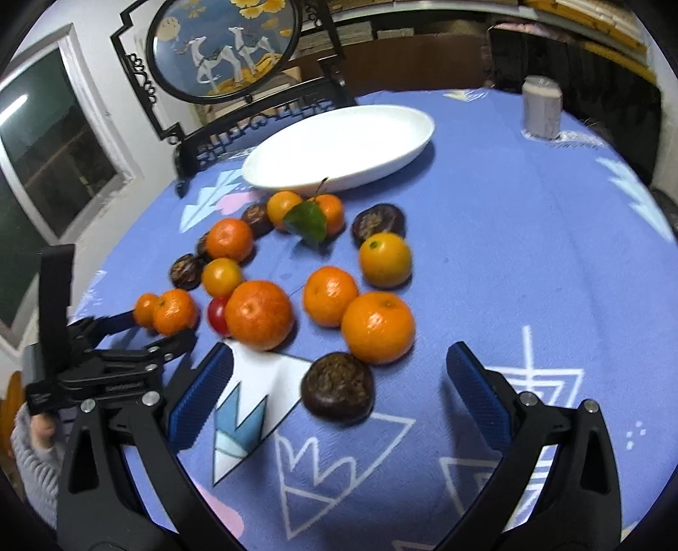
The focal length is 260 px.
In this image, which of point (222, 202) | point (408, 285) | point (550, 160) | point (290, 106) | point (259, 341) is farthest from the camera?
point (290, 106)

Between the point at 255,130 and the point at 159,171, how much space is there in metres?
1.056

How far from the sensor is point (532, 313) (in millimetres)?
132

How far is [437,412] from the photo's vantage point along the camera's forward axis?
11.6 centimetres

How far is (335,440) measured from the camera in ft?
0.396

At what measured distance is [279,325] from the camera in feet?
0.505

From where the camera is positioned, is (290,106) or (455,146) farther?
(290,106)

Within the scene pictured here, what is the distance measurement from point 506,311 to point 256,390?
0.559ft

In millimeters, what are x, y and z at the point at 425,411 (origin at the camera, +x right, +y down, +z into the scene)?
(46, 76, 119)

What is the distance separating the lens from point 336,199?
8.56 inches

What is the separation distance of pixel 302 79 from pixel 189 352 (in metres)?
1.254

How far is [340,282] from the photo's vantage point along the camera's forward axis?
0.514ft

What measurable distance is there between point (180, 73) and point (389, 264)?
0.522 metres

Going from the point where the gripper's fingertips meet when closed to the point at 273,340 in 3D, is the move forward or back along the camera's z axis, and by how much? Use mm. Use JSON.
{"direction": "forward", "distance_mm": 25}

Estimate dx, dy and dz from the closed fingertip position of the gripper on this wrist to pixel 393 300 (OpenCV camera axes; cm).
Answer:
(2.8, -2.0, 0.8)

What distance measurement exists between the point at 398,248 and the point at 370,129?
27.6 cm

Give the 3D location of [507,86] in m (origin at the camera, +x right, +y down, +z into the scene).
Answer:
(0.657, -0.714, 0.668)

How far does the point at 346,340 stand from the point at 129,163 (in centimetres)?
148.8

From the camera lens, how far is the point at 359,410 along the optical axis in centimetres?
11.7

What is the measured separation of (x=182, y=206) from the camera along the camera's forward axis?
38.4 centimetres

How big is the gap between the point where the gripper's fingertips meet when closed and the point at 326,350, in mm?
37

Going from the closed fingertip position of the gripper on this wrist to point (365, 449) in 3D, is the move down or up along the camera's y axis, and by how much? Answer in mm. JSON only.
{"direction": "down", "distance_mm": 59}

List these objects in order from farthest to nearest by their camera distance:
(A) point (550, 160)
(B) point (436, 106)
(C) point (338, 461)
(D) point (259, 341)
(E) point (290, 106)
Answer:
(E) point (290, 106) → (B) point (436, 106) → (A) point (550, 160) → (D) point (259, 341) → (C) point (338, 461)

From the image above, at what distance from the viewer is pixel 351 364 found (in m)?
0.132

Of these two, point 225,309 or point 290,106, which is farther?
point 290,106

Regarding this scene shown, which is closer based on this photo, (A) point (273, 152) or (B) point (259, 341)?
(B) point (259, 341)

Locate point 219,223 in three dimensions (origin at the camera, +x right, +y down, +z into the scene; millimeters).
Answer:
(-113, -43, 225)
